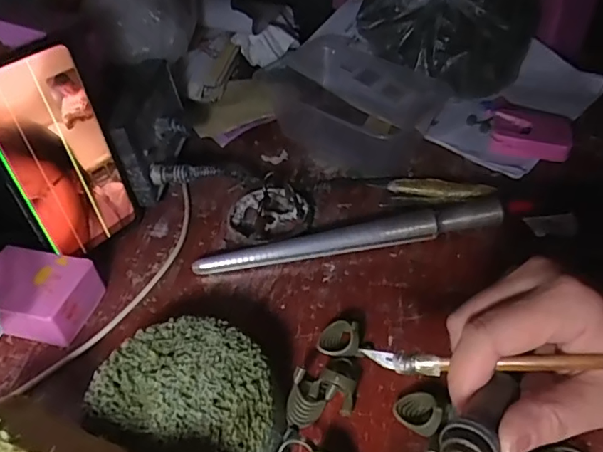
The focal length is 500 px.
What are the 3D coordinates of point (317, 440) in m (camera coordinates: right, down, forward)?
(0.009, 0.125, 0.297)

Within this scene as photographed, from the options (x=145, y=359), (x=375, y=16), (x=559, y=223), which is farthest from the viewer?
(x=375, y=16)

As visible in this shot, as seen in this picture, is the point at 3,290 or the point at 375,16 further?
the point at 375,16

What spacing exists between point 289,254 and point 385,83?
0.874 feet

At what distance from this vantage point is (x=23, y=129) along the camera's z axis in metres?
0.327

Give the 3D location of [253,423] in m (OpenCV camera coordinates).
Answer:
(-0.025, 0.103, 0.266)

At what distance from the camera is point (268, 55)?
56.6cm

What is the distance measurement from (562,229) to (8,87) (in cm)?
41.7

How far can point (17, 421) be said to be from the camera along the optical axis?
0.243m

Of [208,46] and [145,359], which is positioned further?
[208,46]

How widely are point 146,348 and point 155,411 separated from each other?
0.133 feet

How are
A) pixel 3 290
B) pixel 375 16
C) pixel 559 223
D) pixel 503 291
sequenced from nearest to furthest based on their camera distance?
pixel 503 291 → pixel 3 290 → pixel 559 223 → pixel 375 16

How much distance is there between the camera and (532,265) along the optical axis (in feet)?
0.795

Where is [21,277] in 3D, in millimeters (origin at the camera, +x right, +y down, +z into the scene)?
(-191, 35, 351)

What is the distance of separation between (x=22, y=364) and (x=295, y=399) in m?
0.187

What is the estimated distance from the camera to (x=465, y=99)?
1.756 ft

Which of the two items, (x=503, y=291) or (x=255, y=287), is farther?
(x=255, y=287)

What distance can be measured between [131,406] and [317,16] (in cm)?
49.9

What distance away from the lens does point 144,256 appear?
40.6 centimetres

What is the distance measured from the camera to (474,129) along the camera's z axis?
50.9 cm

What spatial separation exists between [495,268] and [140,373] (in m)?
0.264

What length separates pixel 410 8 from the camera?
0.498 meters

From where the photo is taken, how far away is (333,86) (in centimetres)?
54.8
